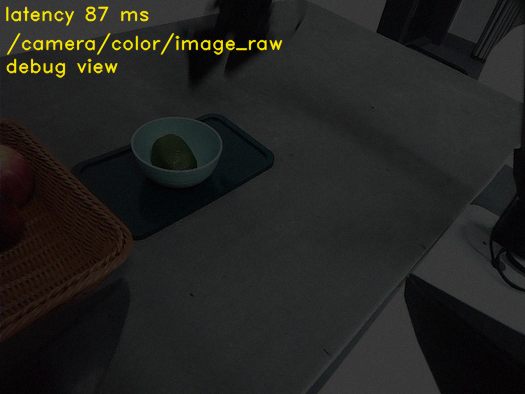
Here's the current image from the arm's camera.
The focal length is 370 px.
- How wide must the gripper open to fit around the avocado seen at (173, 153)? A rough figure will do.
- The physical width of the avocado seen at (173, 153) comes out to 0.06 meters.
